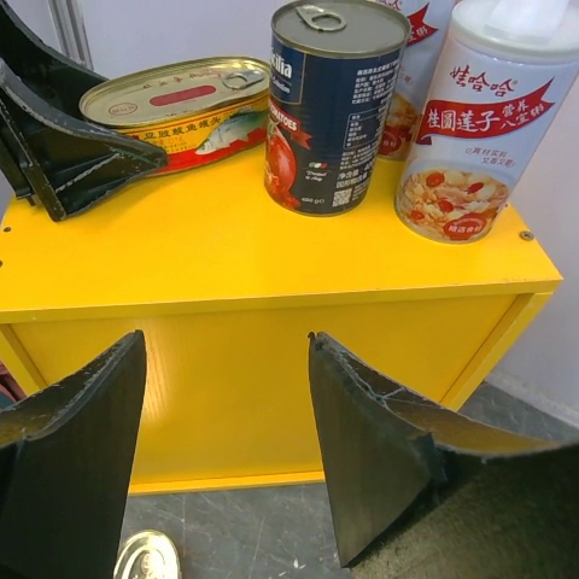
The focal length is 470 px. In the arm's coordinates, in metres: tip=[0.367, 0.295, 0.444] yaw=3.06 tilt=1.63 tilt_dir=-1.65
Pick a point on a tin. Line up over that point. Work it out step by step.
Tin: at (200, 109)
Spot straight below the gripper: (226, 453)
Offset right in the picture: about -0.017 m
Offset up in the picture: about 0.210 m
Picture right, in the arm's axes = (cos(yaw), sin(yaw)) = (cos(3.06), sin(3.06)) = (-0.997, 0.082)
Picture up, in the arm's axes = (-sin(yaw), cos(yaw)) = (-0.082, -0.997)
Move = offset right * picture right + offset up * picture up = -0.017 * (-0.997, 0.082) + 0.210 * (-0.082, -0.997) = (0.000, -0.211) m
Goal = tip + move = (0.367, 0.295) + (0.000, -0.211) = (0.367, 0.084) m
Distance to move = sqrt(0.000^2 + (-0.211)^2) = 0.211 m
Already lined up (within 0.02 m)? 0.211 >= 0.02, so no
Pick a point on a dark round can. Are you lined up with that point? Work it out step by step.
Dark round can: at (337, 51)
Spot straight below the gripper: (226, 453)
Offset right in the picture: about 0.055 m
Offset up in the picture: about 0.155 m
Picture right, in the arm's axes = (cos(yaw), sin(yaw)) = (cos(3.06), sin(3.06)) = (-0.997, 0.082)
Picture up, in the arm's axes = (-sin(yaw), cos(yaw)) = (-0.082, -0.997)
Move = offset right * picture right + offset up * picture up = 0.055 * (-0.997, 0.082) + 0.155 * (-0.082, -0.997) = (-0.068, -0.150) m
Goal = tip + move = (0.367, 0.295) + (-0.068, -0.150) = (0.299, 0.145) m
Distance to move = sqrt((-0.068)^2 + (-0.150)^2) = 0.165 m
Lined up (within 0.02 m)? 0.165 >= 0.02, so no
